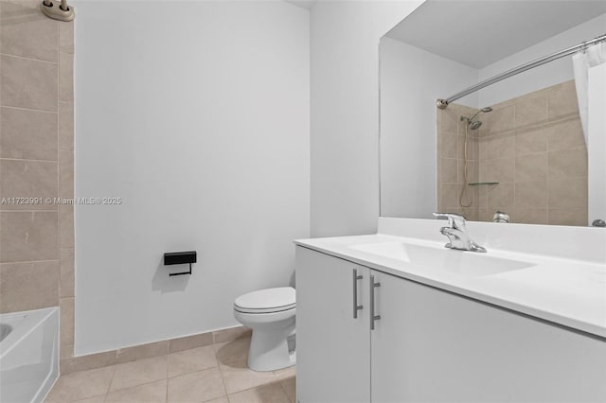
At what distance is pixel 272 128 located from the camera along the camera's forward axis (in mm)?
2211

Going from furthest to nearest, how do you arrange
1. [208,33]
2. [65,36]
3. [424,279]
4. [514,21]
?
[208,33], [65,36], [514,21], [424,279]

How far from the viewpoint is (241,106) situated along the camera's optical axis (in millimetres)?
2100

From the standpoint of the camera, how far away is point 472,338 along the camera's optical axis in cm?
58

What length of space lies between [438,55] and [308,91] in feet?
4.03

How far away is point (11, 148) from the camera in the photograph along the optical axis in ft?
5.06

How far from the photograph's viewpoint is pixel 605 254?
79 centimetres

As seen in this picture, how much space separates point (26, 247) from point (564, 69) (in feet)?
8.26

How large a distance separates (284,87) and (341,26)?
0.59m

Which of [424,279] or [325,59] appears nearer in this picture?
[424,279]

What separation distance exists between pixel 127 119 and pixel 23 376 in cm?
139

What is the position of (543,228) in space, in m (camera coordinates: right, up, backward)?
(0.77, -0.09, -0.92)

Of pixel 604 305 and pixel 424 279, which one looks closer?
pixel 604 305

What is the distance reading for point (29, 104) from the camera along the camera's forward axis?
157cm

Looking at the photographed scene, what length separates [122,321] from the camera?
1769 millimetres

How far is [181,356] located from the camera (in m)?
1.84

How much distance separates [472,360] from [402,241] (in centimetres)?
79

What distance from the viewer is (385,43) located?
1.58 meters

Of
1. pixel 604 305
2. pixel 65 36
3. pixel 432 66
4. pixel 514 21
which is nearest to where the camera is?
pixel 604 305

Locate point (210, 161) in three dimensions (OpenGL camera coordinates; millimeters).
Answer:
(-643, 280, -2004)

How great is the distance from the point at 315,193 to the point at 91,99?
156cm

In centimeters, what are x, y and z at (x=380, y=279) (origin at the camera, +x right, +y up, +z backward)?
(22, -22, -83)

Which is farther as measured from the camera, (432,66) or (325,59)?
(325,59)
